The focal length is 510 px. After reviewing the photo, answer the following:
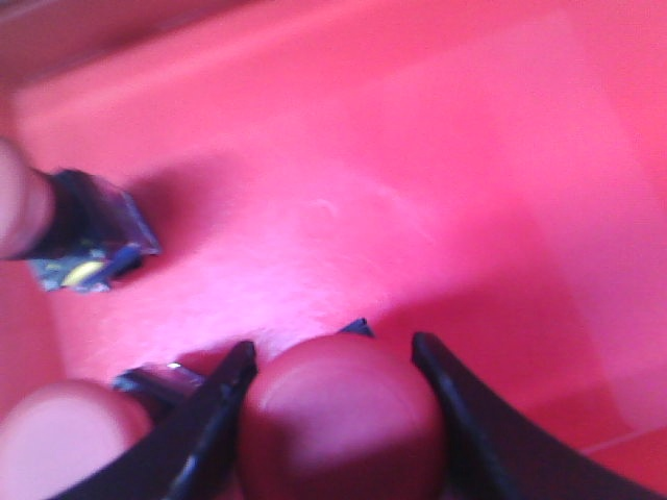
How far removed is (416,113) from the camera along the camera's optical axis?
20.2cm

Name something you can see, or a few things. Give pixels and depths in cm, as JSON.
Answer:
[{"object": "red button", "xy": [344, 418], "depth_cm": 8.6}, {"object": "red tray", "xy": [417, 156], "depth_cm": 19.8}]

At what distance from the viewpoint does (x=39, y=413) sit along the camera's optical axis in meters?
0.12

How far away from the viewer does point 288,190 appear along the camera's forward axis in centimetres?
20.2

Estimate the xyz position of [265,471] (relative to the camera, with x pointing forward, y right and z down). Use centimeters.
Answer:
(8.3, -1.0, 3.8)

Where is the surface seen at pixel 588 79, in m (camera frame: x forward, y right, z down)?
(0.197, 0.098, -0.060)

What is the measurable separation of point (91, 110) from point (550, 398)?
212 mm

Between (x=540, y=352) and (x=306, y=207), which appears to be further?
(x=306, y=207)

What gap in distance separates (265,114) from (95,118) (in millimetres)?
73

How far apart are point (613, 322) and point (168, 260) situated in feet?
0.54

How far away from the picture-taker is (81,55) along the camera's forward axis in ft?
0.73

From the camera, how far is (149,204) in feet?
0.68

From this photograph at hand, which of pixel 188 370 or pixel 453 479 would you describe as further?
pixel 188 370

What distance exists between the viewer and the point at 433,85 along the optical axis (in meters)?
0.20

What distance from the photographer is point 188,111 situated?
0.21 m

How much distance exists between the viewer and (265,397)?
3.42 inches

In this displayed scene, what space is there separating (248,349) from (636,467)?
0.14 meters

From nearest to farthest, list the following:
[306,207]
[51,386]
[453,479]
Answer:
[453,479] → [51,386] → [306,207]
